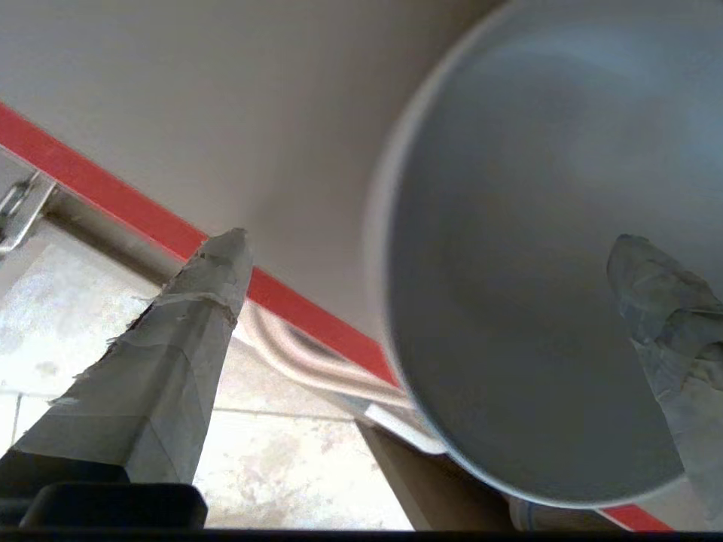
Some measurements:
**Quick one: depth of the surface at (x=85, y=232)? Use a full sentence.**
In this image, the depth of the surface at (x=85, y=232) is roughly 490 millimeters.

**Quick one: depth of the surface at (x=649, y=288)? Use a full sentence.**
In this image, the depth of the surface at (x=649, y=288) is roughly 105 millimeters.

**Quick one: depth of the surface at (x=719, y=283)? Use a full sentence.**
In this image, the depth of the surface at (x=719, y=283) is roughly 128 millimeters.

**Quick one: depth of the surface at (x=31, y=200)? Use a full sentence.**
In this image, the depth of the surface at (x=31, y=200) is roughly 403 millimeters.

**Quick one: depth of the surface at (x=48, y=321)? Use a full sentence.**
In this image, the depth of the surface at (x=48, y=321) is roughly 578 millimeters.

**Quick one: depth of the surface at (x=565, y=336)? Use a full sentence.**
In this image, the depth of the surface at (x=565, y=336) is roughly 141 millimeters.

